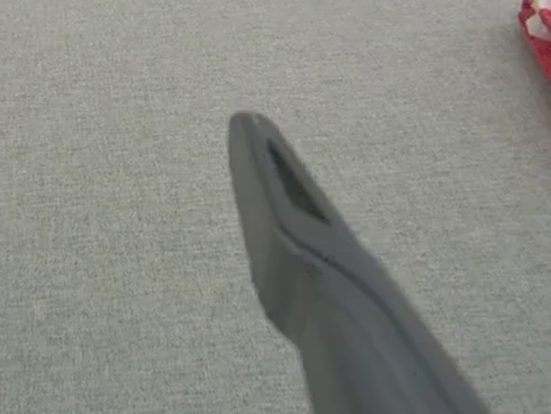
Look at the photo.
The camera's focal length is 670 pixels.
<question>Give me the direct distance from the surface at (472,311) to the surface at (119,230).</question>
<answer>12 cm</answer>
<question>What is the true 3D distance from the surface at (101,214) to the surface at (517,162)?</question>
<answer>17 cm</answer>
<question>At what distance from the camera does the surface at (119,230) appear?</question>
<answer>25 cm</answer>
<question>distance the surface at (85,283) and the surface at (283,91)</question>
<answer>14 cm</answer>
